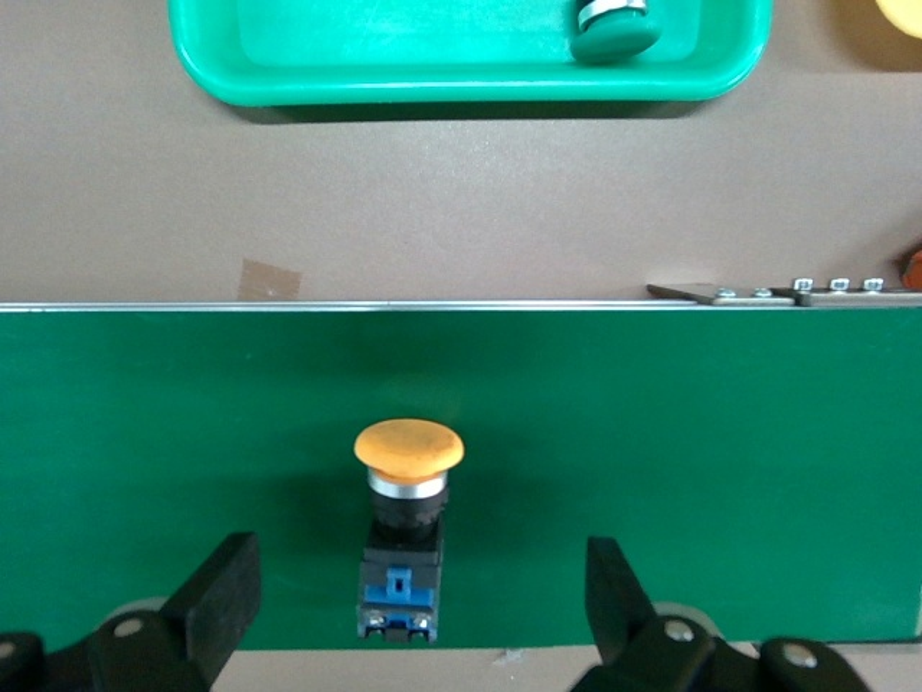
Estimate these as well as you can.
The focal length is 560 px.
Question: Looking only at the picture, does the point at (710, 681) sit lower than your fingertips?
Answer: yes

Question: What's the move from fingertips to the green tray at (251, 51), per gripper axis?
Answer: 8.6 cm to the left, 18.4 cm up, 11.2 cm forward

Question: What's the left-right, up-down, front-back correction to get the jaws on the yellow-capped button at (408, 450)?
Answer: 0.8 cm to the left, 2.1 cm up, 3.2 cm forward

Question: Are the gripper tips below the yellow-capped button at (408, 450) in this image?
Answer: yes

